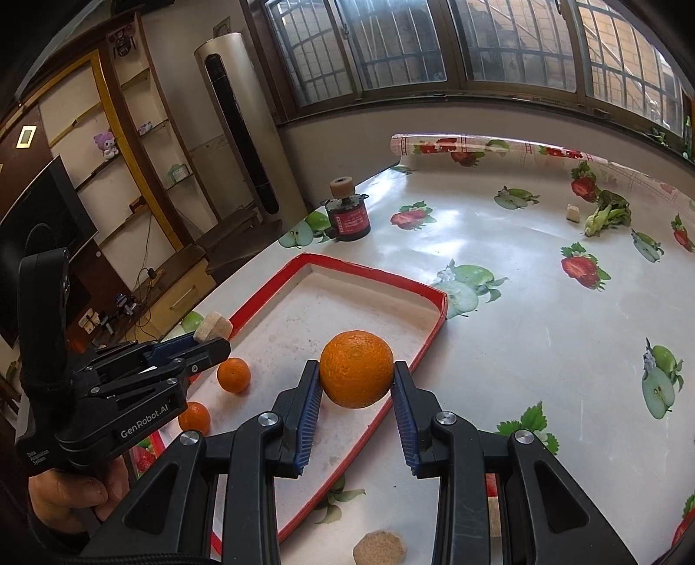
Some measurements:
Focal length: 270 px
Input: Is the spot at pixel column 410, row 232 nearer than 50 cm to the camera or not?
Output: Yes
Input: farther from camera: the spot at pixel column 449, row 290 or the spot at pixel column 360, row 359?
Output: The spot at pixel column 449, row 290
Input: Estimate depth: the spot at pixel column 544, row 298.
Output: 23.4 cm
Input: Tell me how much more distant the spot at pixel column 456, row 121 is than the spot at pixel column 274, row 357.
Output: 74.0 cm
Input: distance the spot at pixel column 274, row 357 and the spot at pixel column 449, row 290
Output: 20.2 cm
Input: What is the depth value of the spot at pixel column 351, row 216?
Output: 36.9 cm
